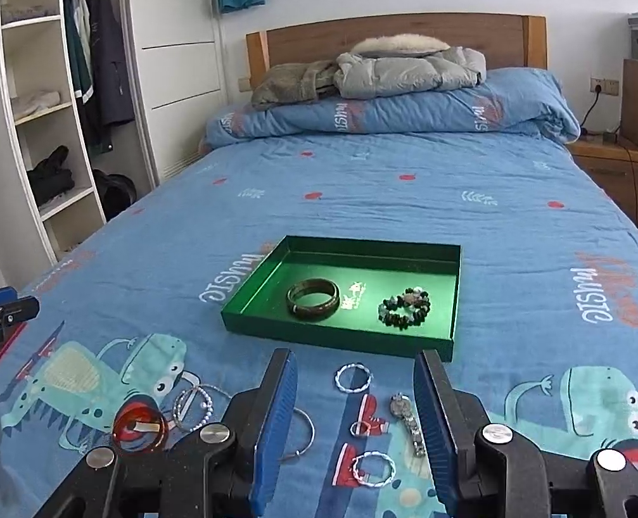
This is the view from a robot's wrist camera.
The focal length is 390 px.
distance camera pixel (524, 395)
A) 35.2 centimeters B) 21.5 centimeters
A
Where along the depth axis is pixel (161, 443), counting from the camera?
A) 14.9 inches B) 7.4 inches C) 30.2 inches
A
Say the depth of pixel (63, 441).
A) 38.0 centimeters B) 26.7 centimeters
A
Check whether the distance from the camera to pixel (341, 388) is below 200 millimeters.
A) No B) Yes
A
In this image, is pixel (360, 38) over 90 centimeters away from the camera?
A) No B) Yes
B
